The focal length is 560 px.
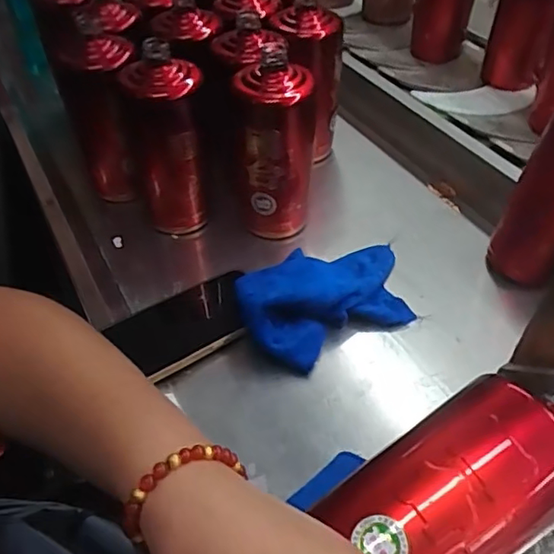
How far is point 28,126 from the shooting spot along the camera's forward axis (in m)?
0.75

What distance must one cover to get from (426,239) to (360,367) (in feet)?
0.65

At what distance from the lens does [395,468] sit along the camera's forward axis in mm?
308

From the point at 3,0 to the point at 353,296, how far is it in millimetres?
710

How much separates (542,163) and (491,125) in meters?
0.20

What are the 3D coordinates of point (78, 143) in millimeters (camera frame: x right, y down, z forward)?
(-235, -159, 662)

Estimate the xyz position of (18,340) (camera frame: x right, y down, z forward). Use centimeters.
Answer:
(-14.4, 3.5, 31.0)

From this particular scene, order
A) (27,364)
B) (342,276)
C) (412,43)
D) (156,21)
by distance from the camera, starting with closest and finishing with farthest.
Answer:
(27,364), (342,276), (156,21), (412,43)

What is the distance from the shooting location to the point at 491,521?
10.91 inches

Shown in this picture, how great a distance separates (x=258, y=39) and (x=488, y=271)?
0.33 metres

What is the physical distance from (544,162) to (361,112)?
342 mm

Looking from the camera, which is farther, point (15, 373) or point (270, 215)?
point (270, 215)

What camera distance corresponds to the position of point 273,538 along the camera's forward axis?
0.19 meters

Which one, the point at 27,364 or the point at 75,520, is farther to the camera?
the point at 75,520

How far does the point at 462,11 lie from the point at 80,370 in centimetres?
74.6

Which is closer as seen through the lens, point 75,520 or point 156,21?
point 75,520

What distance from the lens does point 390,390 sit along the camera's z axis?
1.580 ft

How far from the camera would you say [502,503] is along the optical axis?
0.920 feet

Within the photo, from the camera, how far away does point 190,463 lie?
0.738 ft

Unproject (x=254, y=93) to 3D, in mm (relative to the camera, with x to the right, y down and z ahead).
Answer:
(-20, -166, 506)

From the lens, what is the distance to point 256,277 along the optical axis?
1.715 ft

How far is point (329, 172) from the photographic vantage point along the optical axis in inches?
27.64

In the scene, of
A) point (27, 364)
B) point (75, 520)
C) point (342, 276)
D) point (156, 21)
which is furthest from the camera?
point (156, 21)
